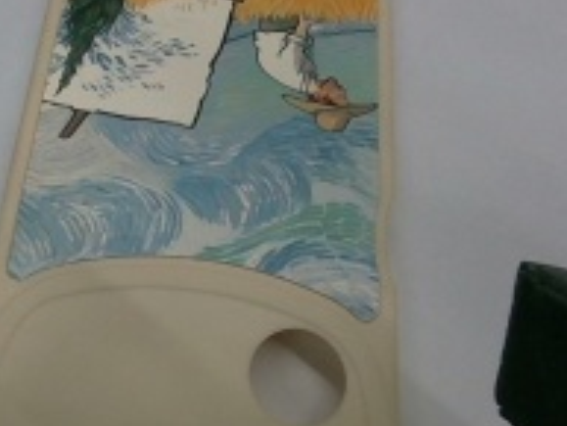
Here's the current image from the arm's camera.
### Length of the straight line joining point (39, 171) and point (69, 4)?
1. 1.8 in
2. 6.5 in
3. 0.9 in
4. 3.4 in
1.

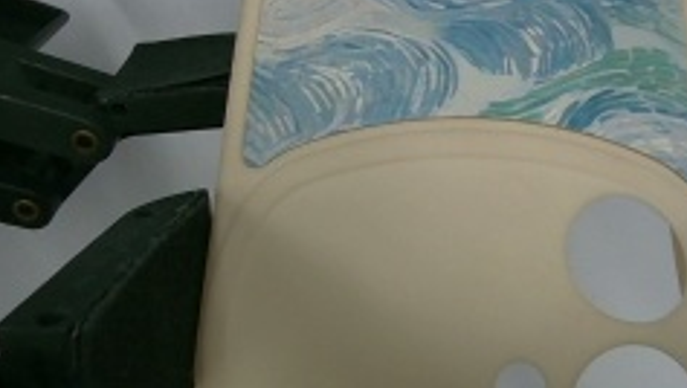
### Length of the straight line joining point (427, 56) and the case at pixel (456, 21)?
0.3 in

